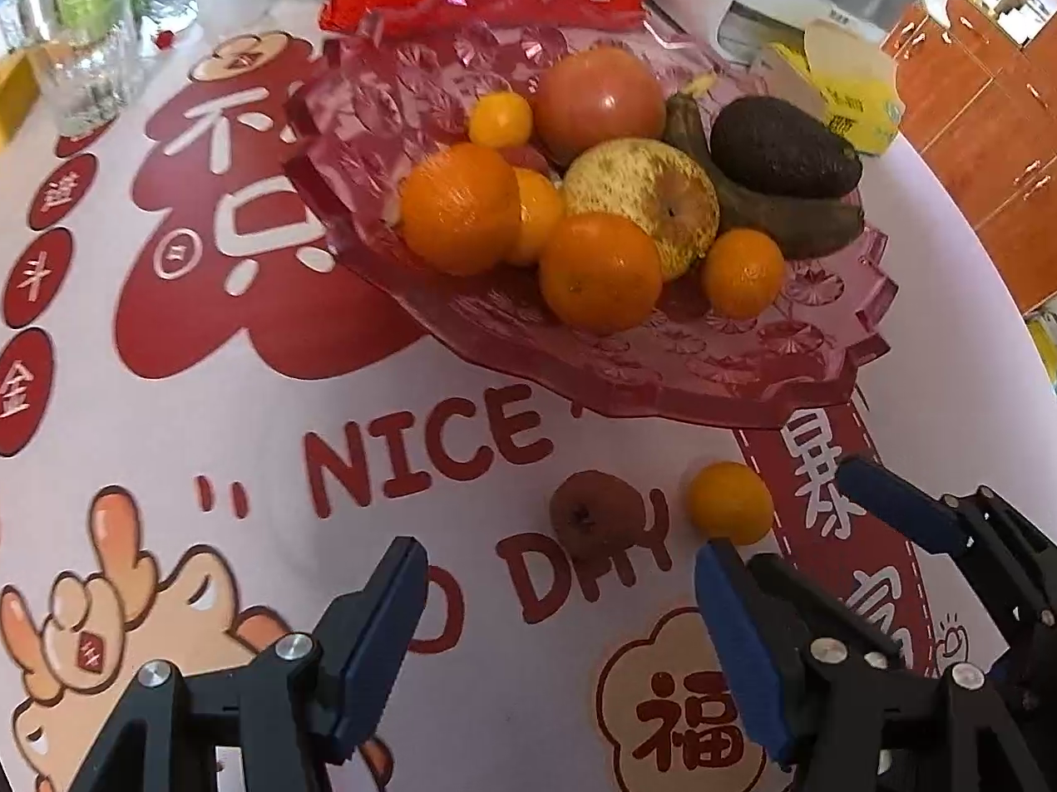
### For the brown fruit near column 597, row 513, is its width over 1.5 cm? Answer yes or no.
Yes.

### Depth estimate for the yellow tissue box near column 851, row 74, please. (Unit: cm) Roughly is fine.
Approximately 34 cm.

### Between the brown fruit near column 597, row 513 and the avocado near column 768, row 145, which is nearer the lens?
the brown fruit

